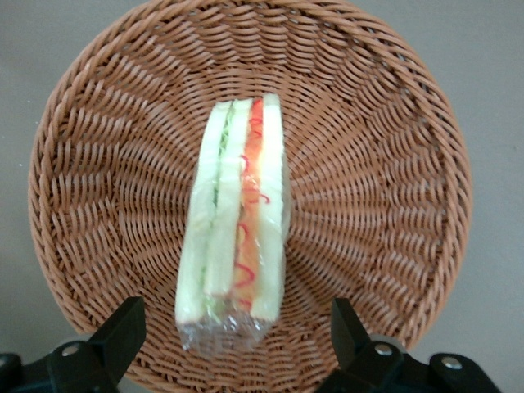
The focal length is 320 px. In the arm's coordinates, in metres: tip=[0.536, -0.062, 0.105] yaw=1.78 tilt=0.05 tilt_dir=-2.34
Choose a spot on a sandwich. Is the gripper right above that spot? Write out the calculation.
Sandwich: at (237, 205)
Where the gripper would land: (240, 302)
Offset right in the image ≈ -0.001 m
Offset up in the image ≈ 0.049 m
Image right, in the arm's axes = (cos(yaw), sin(yaw)) = (cos(1.78), sin(1.78)) = (-0.208, 0.978)
Image up, in the arm's axes = (-sin(yaw), cos(yaw)) = (-0.978, -0.208)
Move = offset right × image right + offset up × image up = -0.001 × (-0.208, 0.978) + 0.049 × (-0.978, -0.208) = (-0.048, -0.011) m
New position = tip + move = (0.536, -0.062) + (-0.048, -0.011) = (0.488, -0.073) m
Length of the move = √((-0.048)² + (-0.011)²) = 0.049 m
Lined up (within 0.02 m)? 0.049 ≥ 0.02, so no
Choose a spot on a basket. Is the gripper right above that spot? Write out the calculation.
Basket: at (393, 187)
Where the gripper would land: (240, 302)
Offset right in the image ≈ 0.109 m
Offset up in the image ≈ 0.050 m
Image right, in the arm's axes = (cos(yaw), sin(yaw)) = (cos(1.78), sin(1.78)) = (-0.208, 0.978)
Image up, in the arm's axes = (-sin(yaw), cos(yaw)) = (-0.978, -0.208)
Move = offset right × image right + offset up × image up = 0.109 × (-0.208, 0.978) + 0.050 × (-0.978, -0.208) = (-0.072, 0.096) m
New position = tip + move = (0.536, -0.062) + (-0.072, 0.096) = (0.464, 0.034) m
Length of the move = √((-0.072)² + 0.096²) = 0.120 m
Lined up (within 0.02 m)? 0.120 ≥ 0.02, so no
